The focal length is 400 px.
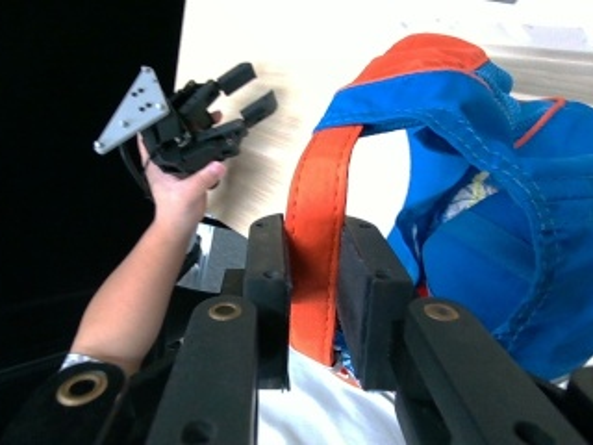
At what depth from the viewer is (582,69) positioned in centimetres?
26.3

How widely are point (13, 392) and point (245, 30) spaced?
51.26 inches

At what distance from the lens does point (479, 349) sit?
63mm

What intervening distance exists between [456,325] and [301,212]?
5.2cm

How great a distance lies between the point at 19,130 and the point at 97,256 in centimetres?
50.9

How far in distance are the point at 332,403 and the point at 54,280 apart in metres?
1.232

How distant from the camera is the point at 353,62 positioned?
37.8 cm

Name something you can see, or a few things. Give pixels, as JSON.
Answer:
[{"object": "cap", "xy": [523, 241]}]

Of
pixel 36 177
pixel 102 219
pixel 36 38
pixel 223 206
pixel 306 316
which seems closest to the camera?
pixel 306 316

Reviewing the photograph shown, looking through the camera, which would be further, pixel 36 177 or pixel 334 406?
pixel 36 177

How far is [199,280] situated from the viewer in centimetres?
168.8

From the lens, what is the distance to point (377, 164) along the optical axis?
369mm

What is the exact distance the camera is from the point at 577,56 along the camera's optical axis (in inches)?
10.40

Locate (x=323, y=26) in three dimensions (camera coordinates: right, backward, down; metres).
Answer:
(0.026, -0.397, -0.193)

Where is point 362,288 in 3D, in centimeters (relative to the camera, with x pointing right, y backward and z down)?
(1.3, -8.2, 1.3)

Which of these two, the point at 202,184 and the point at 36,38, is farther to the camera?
the point at 36,38

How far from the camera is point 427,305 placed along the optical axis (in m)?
0.075

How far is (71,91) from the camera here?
3.547 ft
